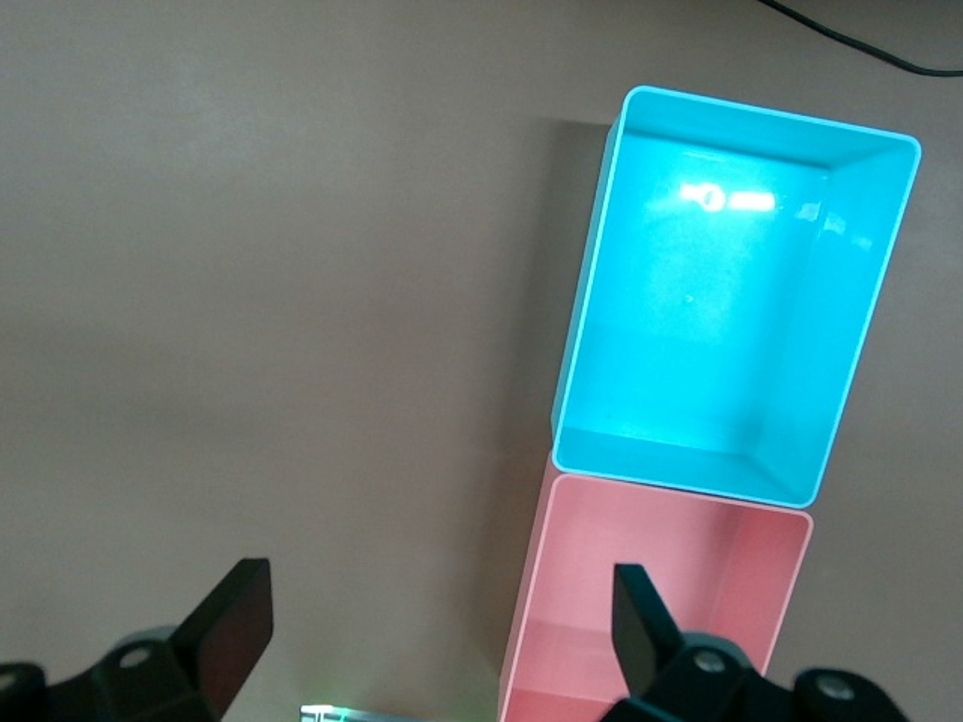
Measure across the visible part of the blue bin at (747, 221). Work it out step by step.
True size ≈ 32.3 cm
Opposite edges: (695, 490), (771, 110)
Size in pixels = √((771 − 695)² + (490 − 110)²) = 388 px
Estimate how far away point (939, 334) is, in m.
0.586
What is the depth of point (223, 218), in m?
0.562
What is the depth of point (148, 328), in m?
0.583
